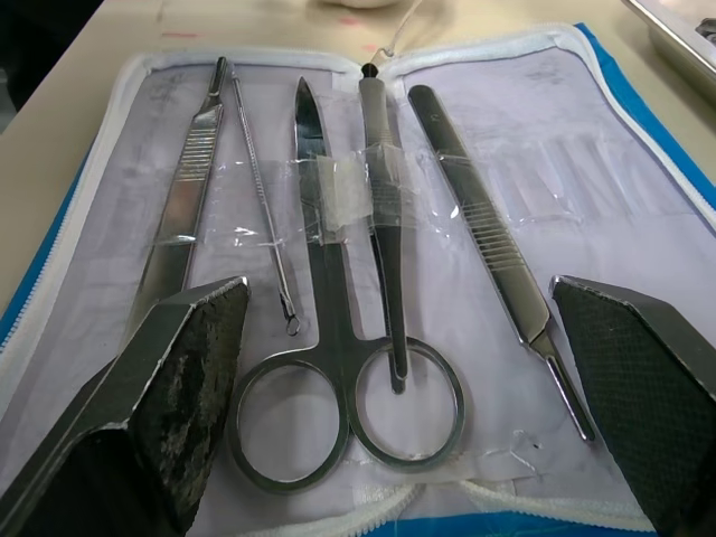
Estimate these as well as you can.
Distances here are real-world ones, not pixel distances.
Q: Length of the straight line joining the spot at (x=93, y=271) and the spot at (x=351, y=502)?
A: It comes to 77mm.
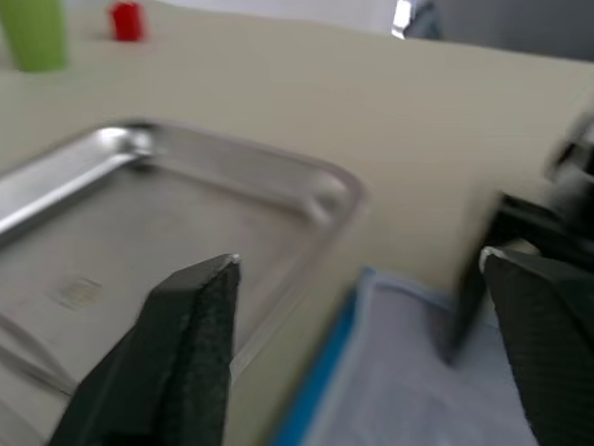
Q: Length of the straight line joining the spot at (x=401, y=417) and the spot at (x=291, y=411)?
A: It comes to 44mm.
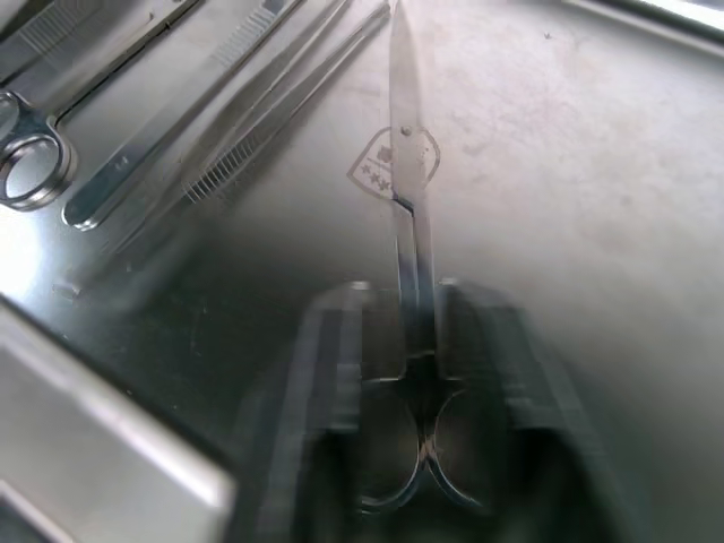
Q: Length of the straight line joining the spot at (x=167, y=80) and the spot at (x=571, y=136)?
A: It comes to 121mm.
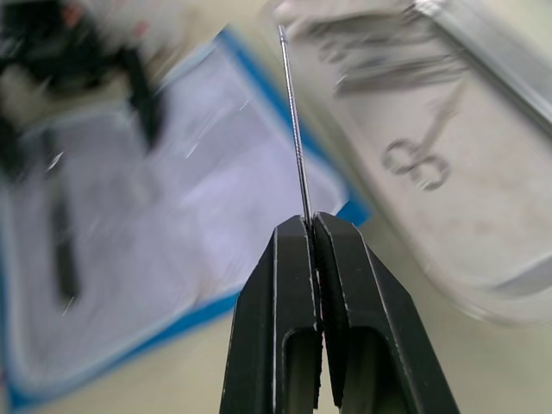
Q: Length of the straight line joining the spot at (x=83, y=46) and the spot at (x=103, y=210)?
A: It comes to 123mm.
